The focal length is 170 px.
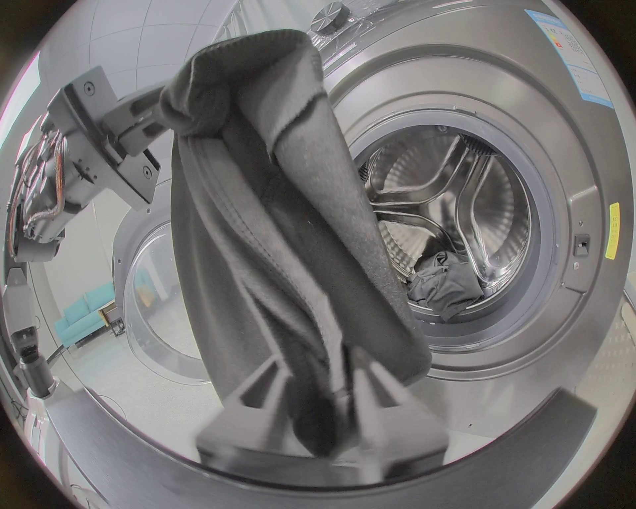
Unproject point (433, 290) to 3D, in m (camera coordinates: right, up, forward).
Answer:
(0.220, -0.069, 0.288)

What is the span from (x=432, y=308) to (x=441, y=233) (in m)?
0.228

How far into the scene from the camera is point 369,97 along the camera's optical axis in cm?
15.7

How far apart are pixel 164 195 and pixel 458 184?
611 mm

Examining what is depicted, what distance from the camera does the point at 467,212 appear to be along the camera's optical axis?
327mm

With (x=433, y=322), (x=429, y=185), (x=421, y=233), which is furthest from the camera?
(x=421, y=233)

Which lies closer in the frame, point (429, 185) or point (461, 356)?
point (461, 356)

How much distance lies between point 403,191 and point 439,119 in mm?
339

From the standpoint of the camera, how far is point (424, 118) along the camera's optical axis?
0.128 m

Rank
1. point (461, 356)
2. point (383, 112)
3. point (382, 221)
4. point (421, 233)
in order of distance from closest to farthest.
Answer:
1. point (383, 112)
2. point (461, 356)
3. point (421, 233)
4. point (382, 221)

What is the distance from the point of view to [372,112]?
166 millimetres

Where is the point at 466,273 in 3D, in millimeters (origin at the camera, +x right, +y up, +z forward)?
(271, -36, 254)

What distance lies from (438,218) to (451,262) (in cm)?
12.1

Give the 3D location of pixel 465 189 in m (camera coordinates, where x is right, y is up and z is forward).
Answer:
(0.343, 0.150, 0.312)

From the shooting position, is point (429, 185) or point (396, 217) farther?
point (396, 217)

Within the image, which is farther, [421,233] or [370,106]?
[421,233]

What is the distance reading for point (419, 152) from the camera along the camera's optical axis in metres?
0.365

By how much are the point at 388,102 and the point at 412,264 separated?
453 mm

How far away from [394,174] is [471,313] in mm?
395

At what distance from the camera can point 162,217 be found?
0.774 feet

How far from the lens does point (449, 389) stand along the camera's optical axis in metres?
0.207

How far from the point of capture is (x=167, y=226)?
0.242 meters

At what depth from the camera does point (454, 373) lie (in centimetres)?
19.7
